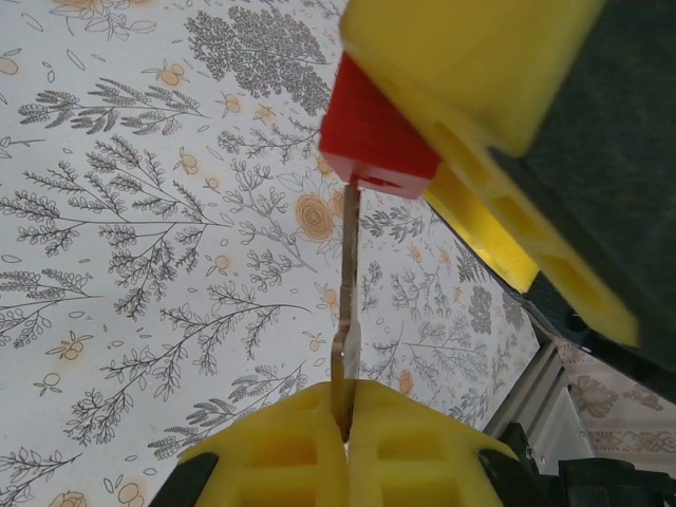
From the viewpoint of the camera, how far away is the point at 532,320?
0.601 metres

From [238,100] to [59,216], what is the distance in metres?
0.157

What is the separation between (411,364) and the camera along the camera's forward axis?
0.368 metres

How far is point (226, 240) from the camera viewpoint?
0.884 ft

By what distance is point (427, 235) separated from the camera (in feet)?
1.481

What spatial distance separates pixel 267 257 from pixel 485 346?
0.302m

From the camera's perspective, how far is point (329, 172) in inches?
14.30

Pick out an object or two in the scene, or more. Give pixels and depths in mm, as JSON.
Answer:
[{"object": "key", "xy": [348, 285], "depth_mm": 88}]

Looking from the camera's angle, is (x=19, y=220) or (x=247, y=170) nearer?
(x=19, y=220)

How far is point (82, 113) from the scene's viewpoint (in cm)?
22.6

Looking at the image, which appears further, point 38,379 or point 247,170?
point 247,170

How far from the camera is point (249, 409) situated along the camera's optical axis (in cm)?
24.7

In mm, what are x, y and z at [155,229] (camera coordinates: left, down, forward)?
(108, -14, 237)

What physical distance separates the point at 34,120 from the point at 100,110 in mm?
35

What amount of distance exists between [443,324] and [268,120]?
0.260 m

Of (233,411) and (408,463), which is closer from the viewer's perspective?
(408,463)

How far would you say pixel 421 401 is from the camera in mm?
364

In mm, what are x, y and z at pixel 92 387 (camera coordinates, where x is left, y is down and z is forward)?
(118, 63, 194)
